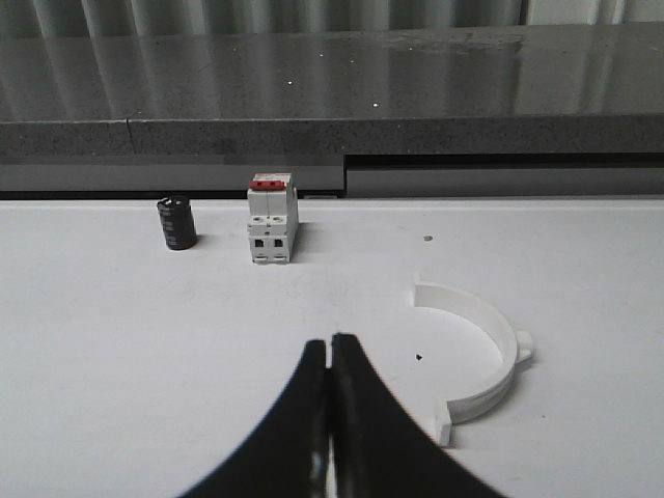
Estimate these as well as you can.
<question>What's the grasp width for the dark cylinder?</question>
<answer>28 mm</answer>
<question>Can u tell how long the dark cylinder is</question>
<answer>52 mm</answer>
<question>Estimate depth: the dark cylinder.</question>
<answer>476 mm</answer>
